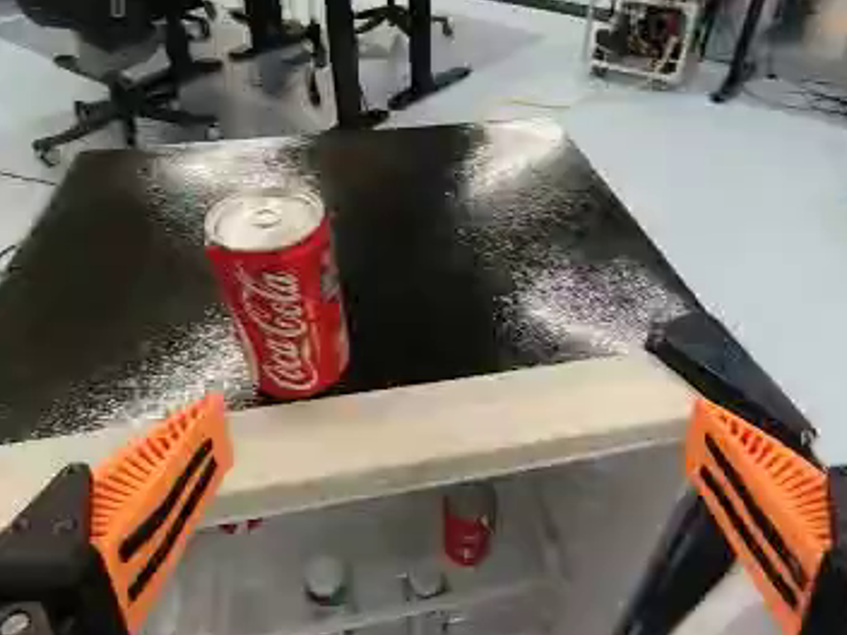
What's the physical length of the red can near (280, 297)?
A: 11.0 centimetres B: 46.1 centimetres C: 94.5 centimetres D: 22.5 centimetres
A: 11.0 centimetres
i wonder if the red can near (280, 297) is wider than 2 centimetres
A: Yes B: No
A: Yes
